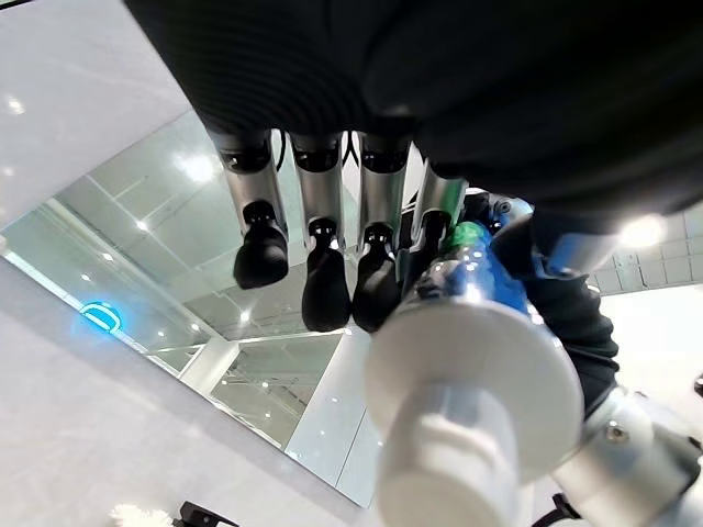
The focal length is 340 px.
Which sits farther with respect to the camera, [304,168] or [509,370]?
[304,168]

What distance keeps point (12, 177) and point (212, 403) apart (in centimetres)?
41.3

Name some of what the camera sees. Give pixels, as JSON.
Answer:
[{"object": "white cap", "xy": [448, 456]}]

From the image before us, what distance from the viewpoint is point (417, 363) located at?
0.300ft

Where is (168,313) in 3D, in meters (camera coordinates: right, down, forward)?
(-0.303, 0.045, 0.548)

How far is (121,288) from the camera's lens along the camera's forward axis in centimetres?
50.2

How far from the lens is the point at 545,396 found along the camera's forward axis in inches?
3.37

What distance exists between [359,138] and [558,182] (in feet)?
0.252

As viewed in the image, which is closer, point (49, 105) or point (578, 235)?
point (578, 235)

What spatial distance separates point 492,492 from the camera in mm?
68

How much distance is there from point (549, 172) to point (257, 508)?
0.728m

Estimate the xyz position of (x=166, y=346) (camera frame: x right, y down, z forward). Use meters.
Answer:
(-0.301, 0.096, 0.539)

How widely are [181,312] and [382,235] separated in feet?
1.708

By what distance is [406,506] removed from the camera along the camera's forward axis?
0.073 metres

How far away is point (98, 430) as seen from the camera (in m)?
0.458

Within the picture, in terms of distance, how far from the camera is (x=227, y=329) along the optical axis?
624 mm

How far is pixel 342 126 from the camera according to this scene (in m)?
0.082

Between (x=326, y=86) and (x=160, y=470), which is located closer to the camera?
(x=326, y=86)
